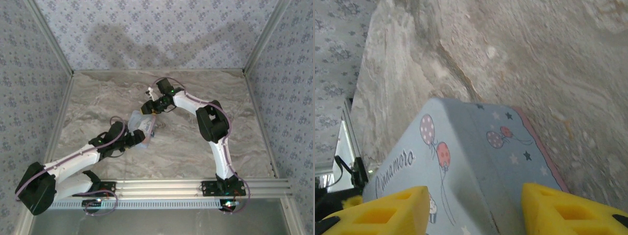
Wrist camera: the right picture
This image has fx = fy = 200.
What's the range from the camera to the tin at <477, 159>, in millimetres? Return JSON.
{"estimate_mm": 98}
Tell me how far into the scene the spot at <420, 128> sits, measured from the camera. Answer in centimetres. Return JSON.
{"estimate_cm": 12.5}
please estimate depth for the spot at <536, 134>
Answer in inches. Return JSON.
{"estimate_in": 5.8}
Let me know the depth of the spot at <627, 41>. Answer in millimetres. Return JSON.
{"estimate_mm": 109}
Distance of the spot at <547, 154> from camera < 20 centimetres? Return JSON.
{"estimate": true}
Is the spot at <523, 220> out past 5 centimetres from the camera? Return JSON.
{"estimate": true}
